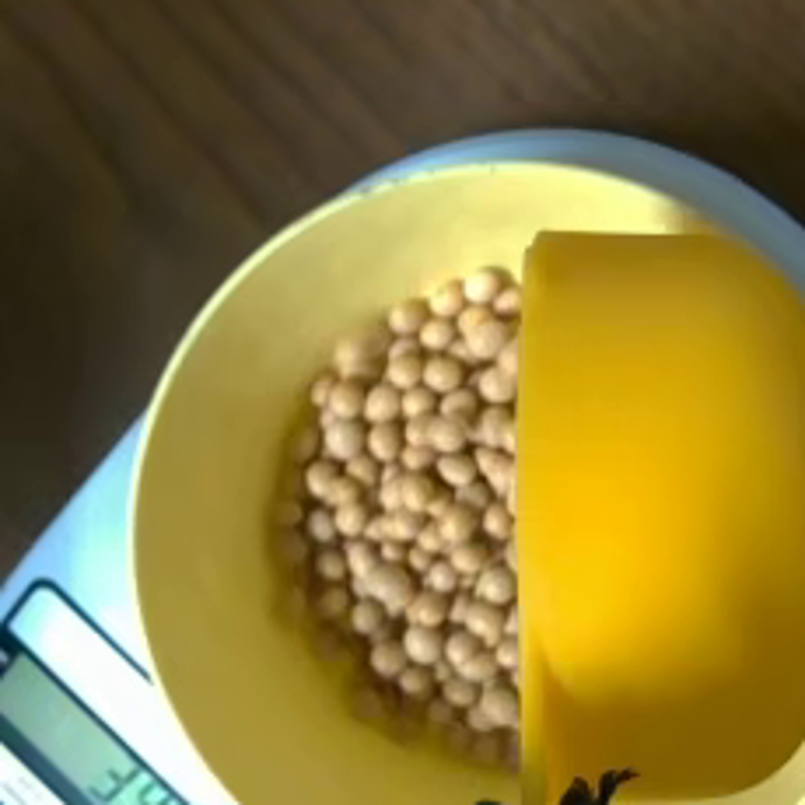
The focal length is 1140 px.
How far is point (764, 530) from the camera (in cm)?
11.0
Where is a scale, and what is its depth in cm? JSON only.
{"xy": [47, 733], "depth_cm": 25.8}
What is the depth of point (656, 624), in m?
0.11
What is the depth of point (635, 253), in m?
0.12
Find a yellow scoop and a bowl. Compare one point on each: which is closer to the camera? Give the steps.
Yellow scoop: at (677, 474), depth ≈ 10.9 cm
Bowl: at (351, 792), depth ≈ 19.8 cm
Comparison: 10.9 < 19.8
Closer to the camera: yellow scoop
